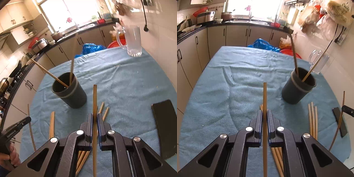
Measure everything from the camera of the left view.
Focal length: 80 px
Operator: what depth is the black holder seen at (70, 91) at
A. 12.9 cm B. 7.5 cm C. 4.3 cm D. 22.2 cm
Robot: D. 22.2 cm
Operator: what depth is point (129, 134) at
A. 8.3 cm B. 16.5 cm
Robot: B. 16.5 cm
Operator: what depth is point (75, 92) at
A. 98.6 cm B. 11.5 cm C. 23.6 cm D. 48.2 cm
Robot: C. 23.6 cm
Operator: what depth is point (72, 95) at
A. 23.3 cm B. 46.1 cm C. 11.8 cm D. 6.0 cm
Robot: A. 23.3 cm
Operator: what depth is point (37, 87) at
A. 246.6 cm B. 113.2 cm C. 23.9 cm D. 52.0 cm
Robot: B. 113.2 cm
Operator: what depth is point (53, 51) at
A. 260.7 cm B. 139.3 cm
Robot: B. 139.3 cm
